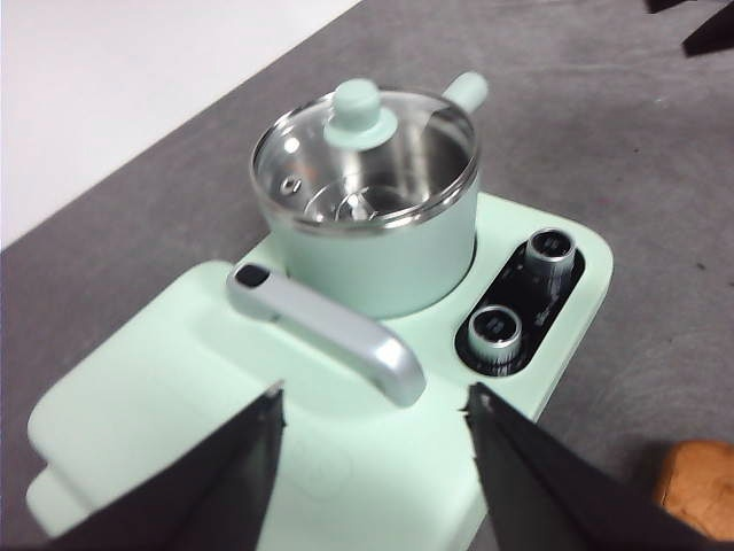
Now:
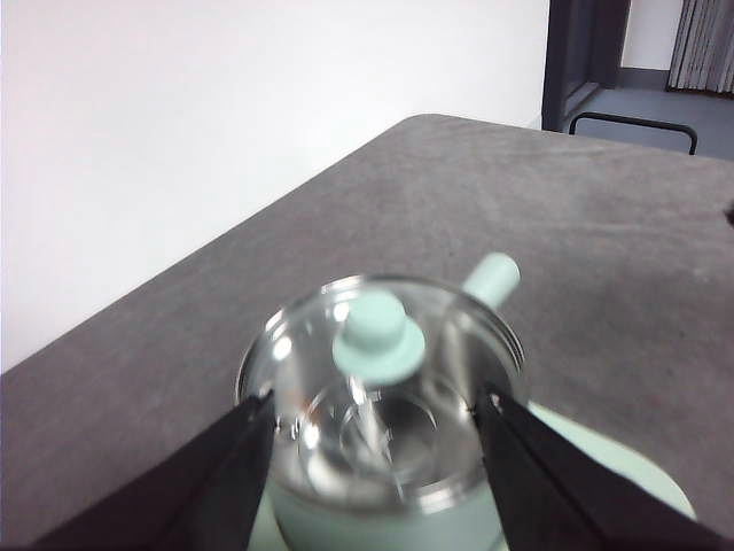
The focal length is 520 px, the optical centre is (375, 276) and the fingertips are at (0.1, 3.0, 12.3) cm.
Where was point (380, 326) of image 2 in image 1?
[359, 102]
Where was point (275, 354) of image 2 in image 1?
[286, 148]
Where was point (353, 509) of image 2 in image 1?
[346, 228]
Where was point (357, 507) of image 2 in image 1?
[349, 227]
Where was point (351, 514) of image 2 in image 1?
[344, 235]
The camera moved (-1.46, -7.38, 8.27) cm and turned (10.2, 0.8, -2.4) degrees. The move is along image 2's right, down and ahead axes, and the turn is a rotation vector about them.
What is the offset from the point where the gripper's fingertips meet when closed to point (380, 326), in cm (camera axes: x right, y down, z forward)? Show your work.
Match in image 1: (359, 102)
Lens distortion: small
With the camera's turn undone = (359, 102) rotated by (-10.2, -0.8, 2.4) degrees = (358, 199)
Shift in y = 199 - 326 = -127 px
Pixels from centre = 199 - 276 = -77 px
Depth = (focal length * move down - pixels from centre * move ahead) / shift = (520 * (-7.38) - (-77) * 8.27) / (-127) = (-3837.6 - (-636.79)) / (-127) = -3200.81 / (-127) = 25.2 cm
Right of the camera = (x - centre x) * depth / focal length = (380 - 375) * 25.2 / 520 = 0.2 cm
Down from the camera = (y - centre y) * depth / focal length = (326 - 276) * 25.2 / 520 = 2.4 cm
Offset = (right, down, depth) - fingertips = (0.2, 2.4, 25.2) - (0.1, 3.0, 12.3) = (0.1, -0.6, 12.9) cm
Is that point where the fingertips would close? no
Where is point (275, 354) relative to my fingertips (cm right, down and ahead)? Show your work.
Match in image 1: (286, 148)
Lens distortion: small
With the camera's turn undone = (286, 148) rotated by (-10.2, -0.8, 2.4) degrees = (284, 239)
Shift in y = 239 - 354 = -115 px
Pixels from centre = 239 - 276 = -37 px
Depth = (focal length * move down - pixels from centre * move ahead) / shift = (520 * (-7.38) - (-37) * 8.27) / (-115) = (-3837.6 - (-305.99)) / (-115) = -3531.61 / (-115) = 30.7 cm
Right of the camera = (x - centre x) * depth / focal length = (275 - 375) * 30.7 / 520 = -5.9 cm
Down from the camera = (y - centre y) * depth / focal length = (354 - 276) * 30.7 / 520 = 4.6 cm
Offset = (right, down, depth) - fingertips = (-5.9, 4.6, 30.7) - (0.1, 3.0, 12.3) = (-6.0, 1.6, 18.4) cm
Is that point where the fingertips would close? no
